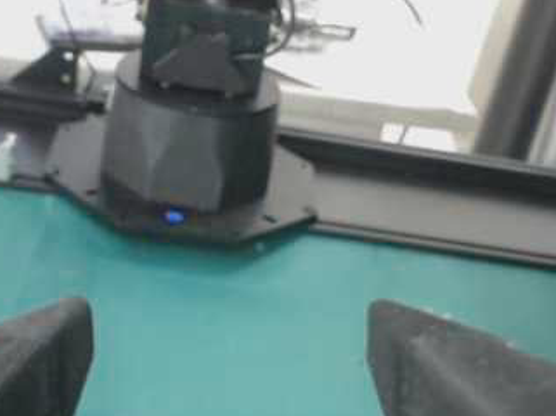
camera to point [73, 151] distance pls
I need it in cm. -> 86.7 centimeters
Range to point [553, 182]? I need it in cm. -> 102.4 centimeters
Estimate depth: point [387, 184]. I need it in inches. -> 38.4 inches
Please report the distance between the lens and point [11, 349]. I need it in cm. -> 12.2 centimeters
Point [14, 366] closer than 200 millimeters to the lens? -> yes
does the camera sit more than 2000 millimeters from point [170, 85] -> no
